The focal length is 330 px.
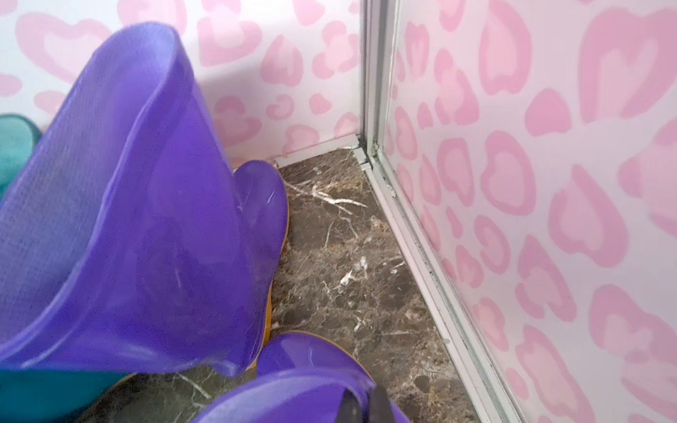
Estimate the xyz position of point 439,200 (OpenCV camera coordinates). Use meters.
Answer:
(0.132, -0.012, 0.409)

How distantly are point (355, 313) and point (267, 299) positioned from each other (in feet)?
0.33

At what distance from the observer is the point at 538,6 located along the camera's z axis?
0.20 meters

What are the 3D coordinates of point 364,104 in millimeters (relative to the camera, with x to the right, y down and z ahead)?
(40, -146, 480)

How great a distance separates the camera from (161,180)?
0.566 feet

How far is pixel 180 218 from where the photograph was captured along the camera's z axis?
0.19 meters

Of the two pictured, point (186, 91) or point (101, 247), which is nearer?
point (101, 247)

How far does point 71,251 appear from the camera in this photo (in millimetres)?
158

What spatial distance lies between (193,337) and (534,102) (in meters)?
0.28

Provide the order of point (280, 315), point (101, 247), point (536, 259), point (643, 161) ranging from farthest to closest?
point (280, 315) → point (536, 259) → point (643, 161) → point (101, 247)

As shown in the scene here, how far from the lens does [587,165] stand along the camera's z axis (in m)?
0.20

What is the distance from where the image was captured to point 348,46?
41.1cm

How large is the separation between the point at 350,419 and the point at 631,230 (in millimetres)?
207

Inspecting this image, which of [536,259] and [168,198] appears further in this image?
[536,259]

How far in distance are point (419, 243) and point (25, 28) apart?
1.530ft

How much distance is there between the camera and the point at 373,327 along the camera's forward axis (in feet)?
1.21

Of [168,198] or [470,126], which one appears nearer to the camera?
[168,198]

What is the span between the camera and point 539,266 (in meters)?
0.27

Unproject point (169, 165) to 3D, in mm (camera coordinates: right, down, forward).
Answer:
(-88, -22, 178)

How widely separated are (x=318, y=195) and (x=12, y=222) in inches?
13.31

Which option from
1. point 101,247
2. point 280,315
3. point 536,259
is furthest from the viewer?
point 280,315

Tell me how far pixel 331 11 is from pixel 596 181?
31.1 cm

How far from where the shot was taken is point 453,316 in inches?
16.55
